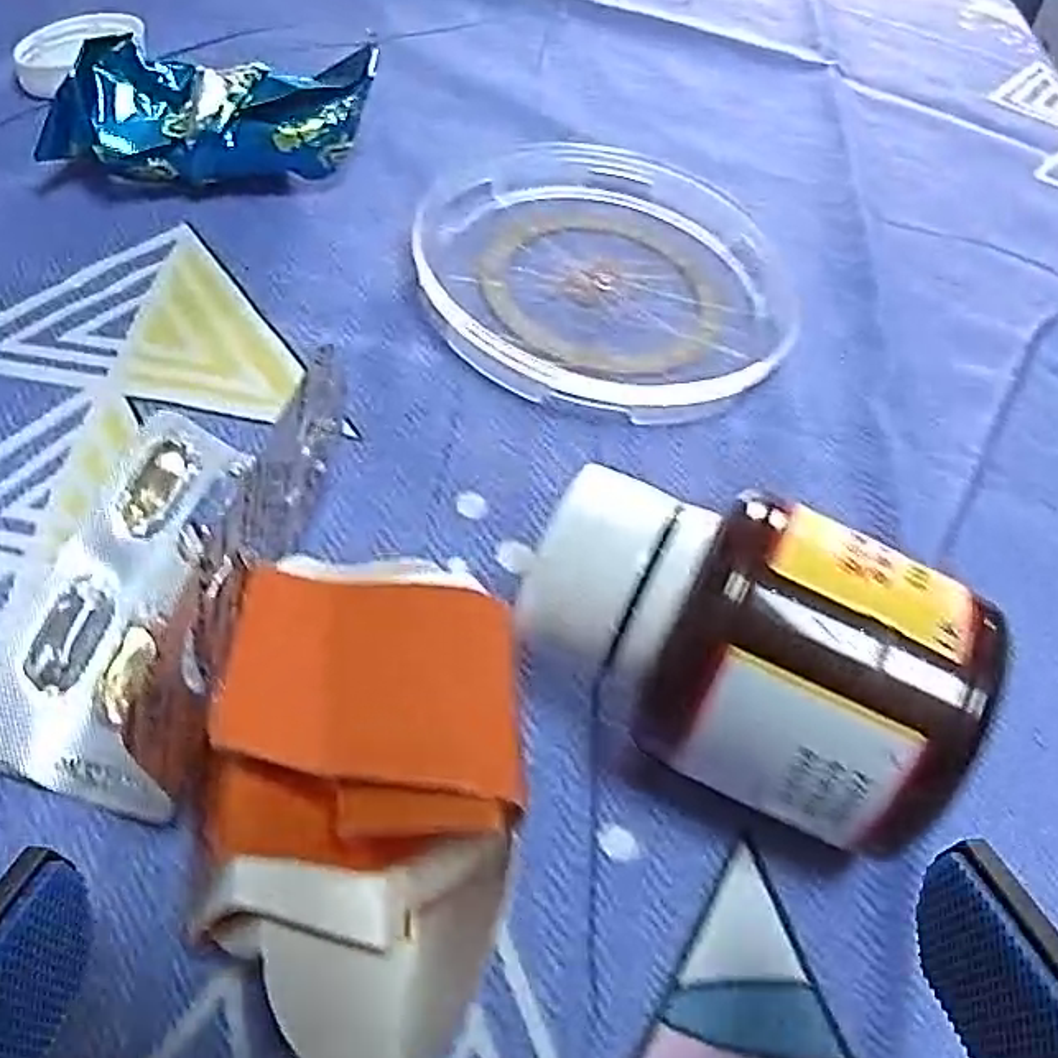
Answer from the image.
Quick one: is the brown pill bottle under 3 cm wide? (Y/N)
N

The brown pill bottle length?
around 6.8 cm

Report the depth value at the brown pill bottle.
around 13.0 cm

